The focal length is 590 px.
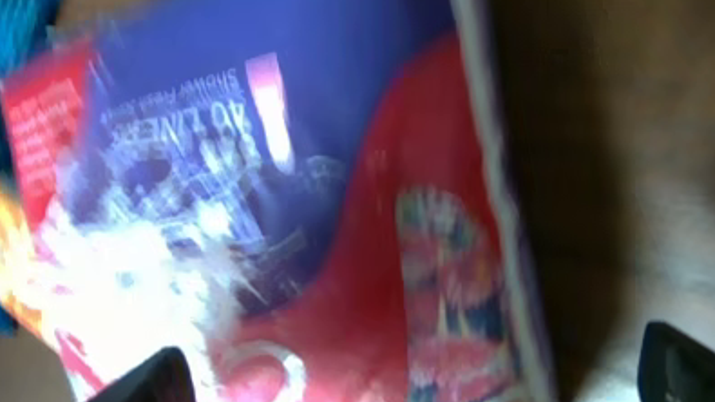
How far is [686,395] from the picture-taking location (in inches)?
3.01

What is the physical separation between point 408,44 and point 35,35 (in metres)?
0.181

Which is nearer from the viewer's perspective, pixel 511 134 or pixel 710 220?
pixel 710 220

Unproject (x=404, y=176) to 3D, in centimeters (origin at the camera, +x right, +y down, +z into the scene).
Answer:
(0.8, -0.4, 10.2)

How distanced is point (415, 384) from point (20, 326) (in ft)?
0.872

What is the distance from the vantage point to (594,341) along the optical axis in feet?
0.420

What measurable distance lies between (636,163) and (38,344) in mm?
288

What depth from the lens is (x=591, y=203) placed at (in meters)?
0.122

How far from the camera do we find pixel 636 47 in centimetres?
10.9

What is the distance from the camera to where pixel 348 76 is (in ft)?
0.330

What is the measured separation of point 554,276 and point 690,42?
0.185ft

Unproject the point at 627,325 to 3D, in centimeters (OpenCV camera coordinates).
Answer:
(5.8, 2.6, 12.3)

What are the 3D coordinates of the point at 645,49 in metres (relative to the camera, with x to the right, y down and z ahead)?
(0.056, -0.029, 0.108)

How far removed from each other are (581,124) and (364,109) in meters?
0.049

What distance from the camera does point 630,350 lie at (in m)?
0.123

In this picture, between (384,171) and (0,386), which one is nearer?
(384,171)

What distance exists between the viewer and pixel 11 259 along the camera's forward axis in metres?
0.225

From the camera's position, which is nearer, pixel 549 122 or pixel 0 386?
pixel 549 122

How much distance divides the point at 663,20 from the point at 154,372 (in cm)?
10.6

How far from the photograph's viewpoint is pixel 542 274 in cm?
13.2

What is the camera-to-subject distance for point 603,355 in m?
0.127

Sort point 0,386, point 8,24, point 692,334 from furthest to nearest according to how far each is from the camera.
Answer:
point 0,386, point 8,24, point 692,334

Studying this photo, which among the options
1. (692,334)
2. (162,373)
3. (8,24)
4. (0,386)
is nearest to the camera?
(162,373)
